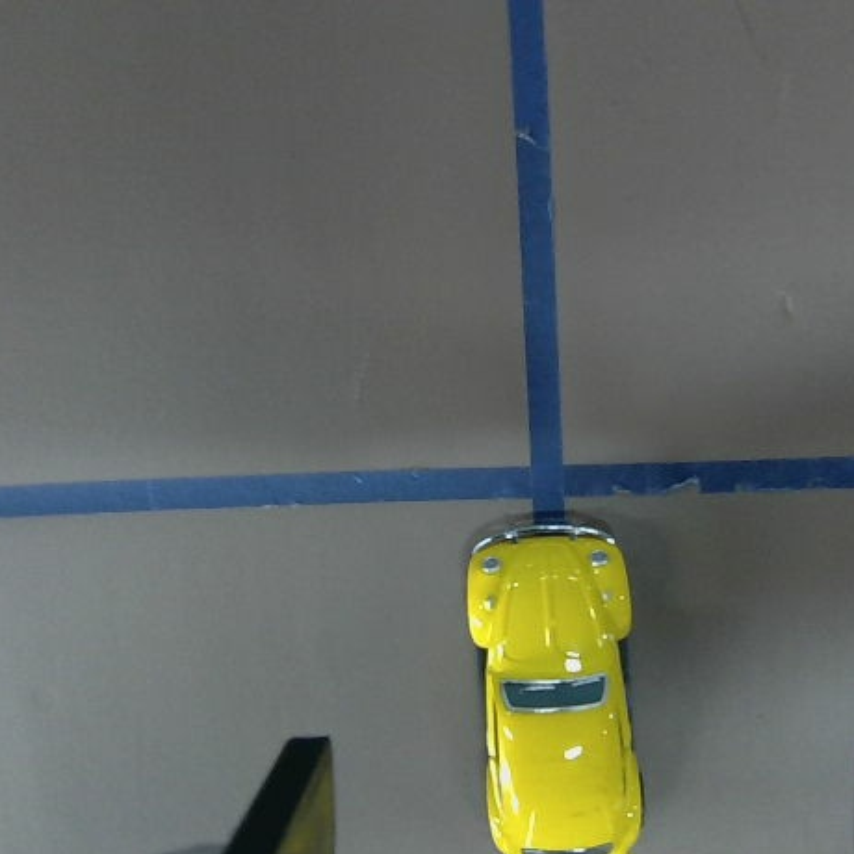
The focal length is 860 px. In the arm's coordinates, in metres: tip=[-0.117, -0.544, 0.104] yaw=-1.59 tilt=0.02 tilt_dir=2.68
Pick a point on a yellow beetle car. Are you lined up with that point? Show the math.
Yellow beetle car: at (548, 583)
Spot straight below the gripper: (573, 623)
Gap right in the picture ≈ -0.007 m
Gap up in the picture ≈ 0.010 m
Picture right, in the arm's axes = (cos(yaw), sin(yaw)) = (cos(-1.59), sin(-1.59)) = (-0.019, -1.000)
Picture up, in the arm's axes = (-sin(yaw), cos(yaw)) = (1.000, -0.019)
Move = gap right × picture right + gap up × picture up = -0.007 × (-0.019, -1.000) + 0.010 × (1.000, -0.019) = (0.010, 0.007) m
New position = tip + move = (-0.117, -0.544) + (0.010, 0.007) = (-0.107, -0.537) m
Distance to move = √(0.010² + 0.007²) = 0.012 m
Lined up (within 0.02 m)? 0.012 < 0.02, so yes
